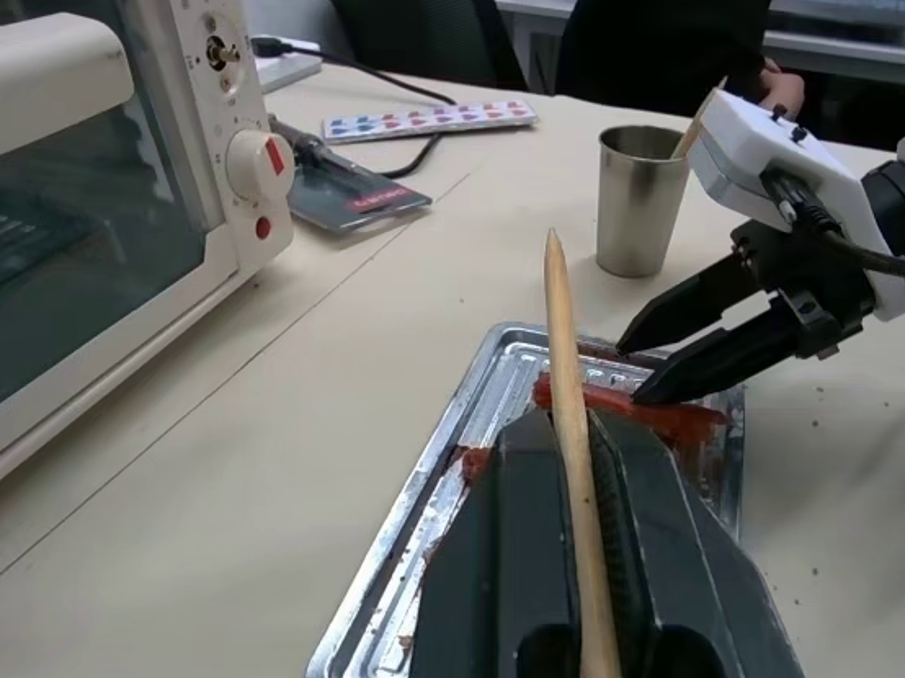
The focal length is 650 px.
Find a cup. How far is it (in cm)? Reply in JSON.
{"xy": [641, 177], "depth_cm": 41.1}
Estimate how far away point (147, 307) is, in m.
0.325
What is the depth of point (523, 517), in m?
0.068
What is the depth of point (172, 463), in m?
0.329
